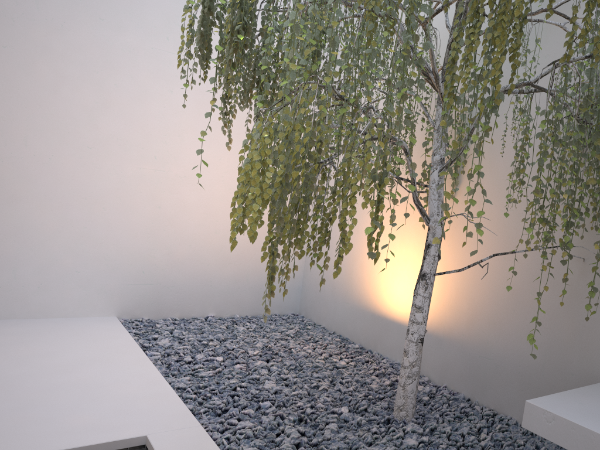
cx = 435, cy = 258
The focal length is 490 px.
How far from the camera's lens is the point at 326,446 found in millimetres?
2159

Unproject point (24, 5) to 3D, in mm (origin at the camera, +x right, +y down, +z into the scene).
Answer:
(-2651, -1598, 3115)

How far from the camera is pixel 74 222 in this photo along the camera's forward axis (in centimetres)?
345

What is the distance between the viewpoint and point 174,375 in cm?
279

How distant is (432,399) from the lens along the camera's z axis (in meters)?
2.95

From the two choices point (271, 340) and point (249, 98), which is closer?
point (249, 98)

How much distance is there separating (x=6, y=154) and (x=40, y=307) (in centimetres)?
103

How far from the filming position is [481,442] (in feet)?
7.83

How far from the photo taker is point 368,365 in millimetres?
3383

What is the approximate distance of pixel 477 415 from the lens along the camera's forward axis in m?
2.75

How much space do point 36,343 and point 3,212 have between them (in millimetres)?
969

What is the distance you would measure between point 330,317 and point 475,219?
6.02 feet

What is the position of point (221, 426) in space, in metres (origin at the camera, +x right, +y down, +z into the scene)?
(-0.97, 0.76, 2.23)

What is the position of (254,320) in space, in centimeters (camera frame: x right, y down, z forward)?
(-156, 53, 420)

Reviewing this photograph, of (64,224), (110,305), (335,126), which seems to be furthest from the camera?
(110,305)

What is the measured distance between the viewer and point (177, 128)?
378cm

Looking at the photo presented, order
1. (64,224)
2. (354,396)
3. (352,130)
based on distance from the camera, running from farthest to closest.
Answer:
(64,224) → (354,396) → (352,130)

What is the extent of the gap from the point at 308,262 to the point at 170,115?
1.65 meters

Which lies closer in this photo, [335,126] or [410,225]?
[335,126]

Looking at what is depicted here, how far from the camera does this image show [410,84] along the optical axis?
5.05 feet

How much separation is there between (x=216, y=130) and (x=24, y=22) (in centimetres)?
128

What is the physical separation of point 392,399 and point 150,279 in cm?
231

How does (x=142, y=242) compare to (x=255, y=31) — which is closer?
(x=255, y=31)
